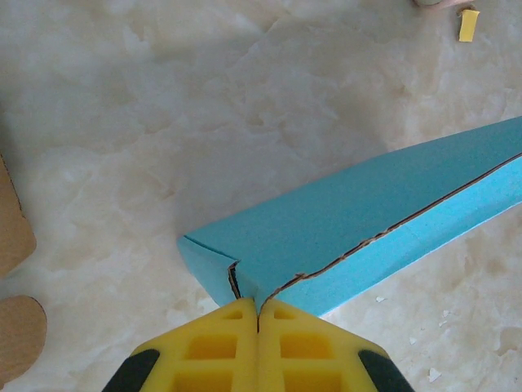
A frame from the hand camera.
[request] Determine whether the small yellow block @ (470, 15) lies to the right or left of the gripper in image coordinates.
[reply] Right
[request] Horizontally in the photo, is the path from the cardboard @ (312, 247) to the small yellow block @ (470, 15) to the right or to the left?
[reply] Right
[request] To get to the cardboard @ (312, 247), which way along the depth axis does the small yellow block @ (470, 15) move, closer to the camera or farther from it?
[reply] Closer
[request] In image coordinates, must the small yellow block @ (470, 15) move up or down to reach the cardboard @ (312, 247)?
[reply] Down
